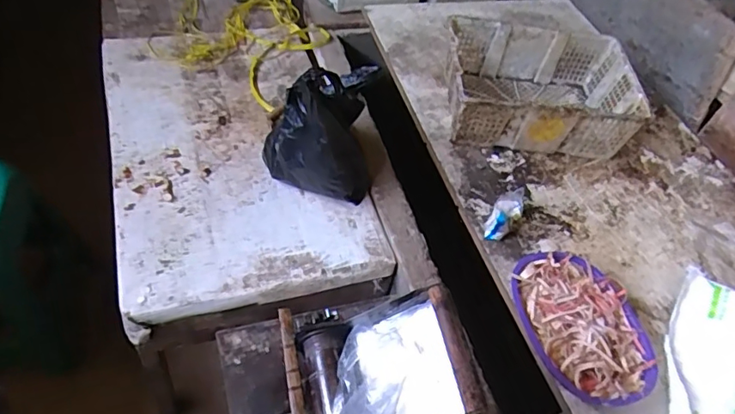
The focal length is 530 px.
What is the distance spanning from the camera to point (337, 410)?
2.081ft

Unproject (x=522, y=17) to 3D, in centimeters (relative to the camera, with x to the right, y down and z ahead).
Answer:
(52.4, -64.0, 180.4)

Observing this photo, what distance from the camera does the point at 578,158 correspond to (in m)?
1.358

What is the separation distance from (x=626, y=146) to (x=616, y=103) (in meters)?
0.116

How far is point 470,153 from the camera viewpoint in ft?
4.300

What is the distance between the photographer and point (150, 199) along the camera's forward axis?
111.1cm

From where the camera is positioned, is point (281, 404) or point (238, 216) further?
point (238, 216)

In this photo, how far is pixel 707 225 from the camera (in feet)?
4.089

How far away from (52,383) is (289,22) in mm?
1185

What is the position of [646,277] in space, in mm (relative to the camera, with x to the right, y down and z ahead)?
(600, 150, 1144)

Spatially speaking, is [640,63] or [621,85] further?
[640,63]

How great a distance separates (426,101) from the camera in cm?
142.1

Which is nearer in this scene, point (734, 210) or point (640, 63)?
point (734, 210)

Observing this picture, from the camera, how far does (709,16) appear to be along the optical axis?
142.0 centimetres

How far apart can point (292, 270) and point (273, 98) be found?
1.789ft

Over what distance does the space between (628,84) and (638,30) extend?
15.31 inches

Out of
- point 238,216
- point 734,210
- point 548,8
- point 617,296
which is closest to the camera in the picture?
point 617,296

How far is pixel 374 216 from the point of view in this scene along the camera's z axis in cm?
117.7

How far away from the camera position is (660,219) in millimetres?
1262

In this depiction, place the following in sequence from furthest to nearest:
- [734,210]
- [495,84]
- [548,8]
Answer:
1. [548,8]
2. [495,84]
3. [734,210]

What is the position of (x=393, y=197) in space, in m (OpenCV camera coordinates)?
(0.060, -0.023, 1.217)

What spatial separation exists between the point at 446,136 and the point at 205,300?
0.696 meters

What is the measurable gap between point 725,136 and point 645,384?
85.8cm
